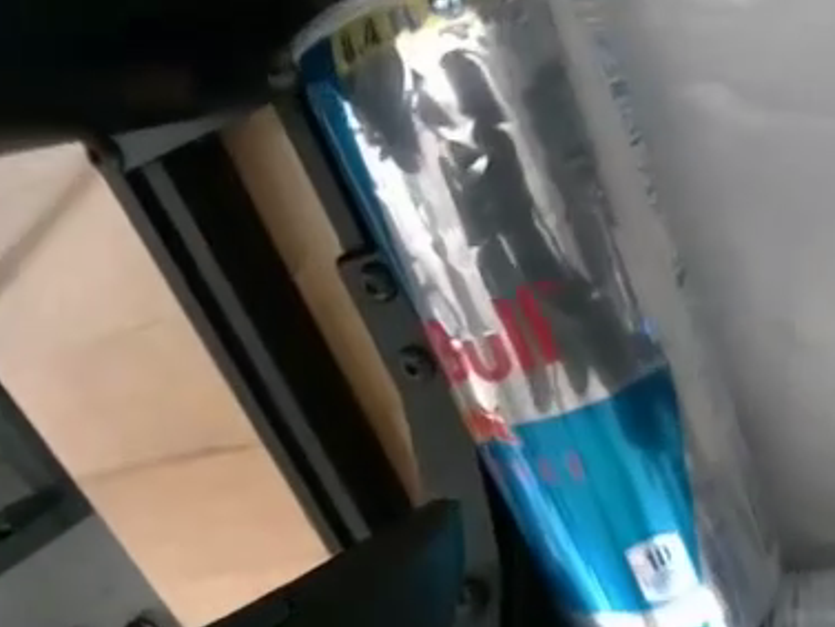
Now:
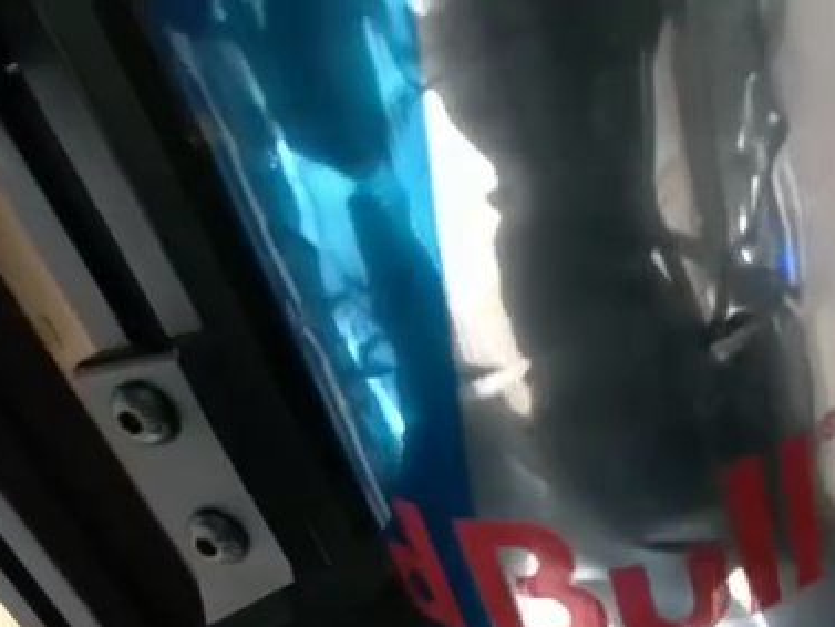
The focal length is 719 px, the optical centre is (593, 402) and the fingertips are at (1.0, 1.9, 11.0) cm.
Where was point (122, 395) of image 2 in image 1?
[367, 271]
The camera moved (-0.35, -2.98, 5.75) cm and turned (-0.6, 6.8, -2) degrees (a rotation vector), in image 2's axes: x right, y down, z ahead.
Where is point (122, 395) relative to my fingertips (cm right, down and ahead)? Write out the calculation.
Same point in image 1: (367, 271)
Lens distortion: small
Without the rotation = (367, 271) rotated by (0.6, -6.8, 2) degrees = (274, 247)
Disparity in x = 274 − 122 = 152 px
Pixels from centre = 274 − 593 = -319 px
Depth = (focal length × move right − pixels from centre × move ahead) ÷ disparity = (719 × (-0.35) − (-319) × 5.75) ÷ 152 = (-251.65 − (-1834.25)) ÷ 152 = 1582.6 ÷ 152 = 10.4 cm
Right of the camera = (x − centre x) × depth ÷ focal length = (122 − 593) × 10.4 ÷ 719 = -6.8 cm
Down from the camera = (y − centre y) × depth ÷ focal length = (395 − 402) × 10.4 ÷ 719 = -0.1 cm
Offset = (right, down, depth) − fingertips = (-6.8, -0.1, 10.4) − (1.0, 1.9, 11.0) = (-7.8, -2.0, -0.6) cm
If I closed now, would that point be between the fingertips? no
